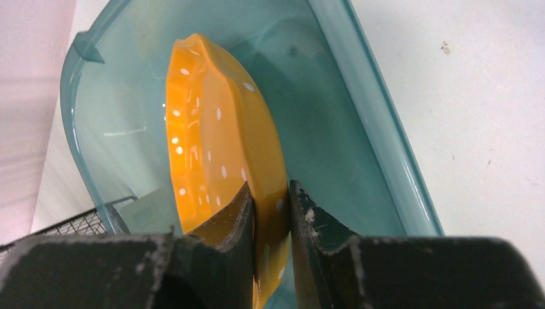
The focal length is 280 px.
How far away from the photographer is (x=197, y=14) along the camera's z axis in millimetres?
235

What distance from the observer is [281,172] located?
128 millimetres

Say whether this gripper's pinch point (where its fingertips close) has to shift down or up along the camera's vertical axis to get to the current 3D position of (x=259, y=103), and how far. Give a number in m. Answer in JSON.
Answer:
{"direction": "up", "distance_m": 0.042}

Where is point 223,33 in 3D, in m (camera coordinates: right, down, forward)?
(-0.042, -0.102, 0.230)

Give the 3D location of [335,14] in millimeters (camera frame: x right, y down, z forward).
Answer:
(41, -95, 185)

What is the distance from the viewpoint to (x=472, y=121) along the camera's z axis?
0.540ft

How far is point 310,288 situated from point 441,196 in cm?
14.9

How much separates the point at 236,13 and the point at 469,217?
0.735ft

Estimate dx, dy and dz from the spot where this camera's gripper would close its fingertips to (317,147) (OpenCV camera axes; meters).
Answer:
(0.034, -0.023, 0.068)

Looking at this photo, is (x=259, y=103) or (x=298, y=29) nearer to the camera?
(x=259, y=103)

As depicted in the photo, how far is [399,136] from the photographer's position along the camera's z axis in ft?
0.613

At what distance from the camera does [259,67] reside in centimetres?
22.3

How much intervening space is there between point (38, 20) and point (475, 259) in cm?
42.9

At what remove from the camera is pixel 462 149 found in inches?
6.72

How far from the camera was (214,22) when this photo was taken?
231mm

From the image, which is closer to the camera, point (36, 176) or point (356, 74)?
point (356, 74)

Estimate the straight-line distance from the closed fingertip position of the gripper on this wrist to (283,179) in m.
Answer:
0.024

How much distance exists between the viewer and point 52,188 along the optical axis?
0.470m

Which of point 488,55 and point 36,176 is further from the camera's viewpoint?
point 36,176

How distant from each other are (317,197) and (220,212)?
0.460 feet

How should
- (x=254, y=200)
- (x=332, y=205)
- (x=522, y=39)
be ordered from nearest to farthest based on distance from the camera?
(x=254, y=200) → (x=522, y=39) → (x=332, y=205)

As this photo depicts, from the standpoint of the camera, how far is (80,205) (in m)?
0.435

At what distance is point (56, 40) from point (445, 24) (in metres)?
0.410

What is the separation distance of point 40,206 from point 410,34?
65.7cm

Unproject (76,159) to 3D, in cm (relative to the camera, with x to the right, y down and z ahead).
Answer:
(-16.8, 0.4, 23.2)

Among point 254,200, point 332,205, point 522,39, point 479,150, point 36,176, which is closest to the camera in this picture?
point 254,200

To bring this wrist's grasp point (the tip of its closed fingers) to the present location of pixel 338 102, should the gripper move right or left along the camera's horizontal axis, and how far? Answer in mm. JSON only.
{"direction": "right", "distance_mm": 47}
